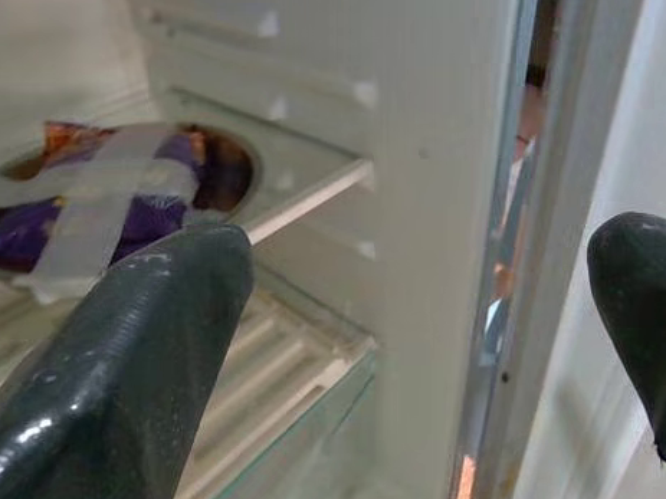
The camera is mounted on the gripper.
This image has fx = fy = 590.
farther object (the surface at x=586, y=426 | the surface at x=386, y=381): The surface at x=386, y=381
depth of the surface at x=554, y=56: 28.8 centimeters
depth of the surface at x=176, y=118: 53.7 centimeters
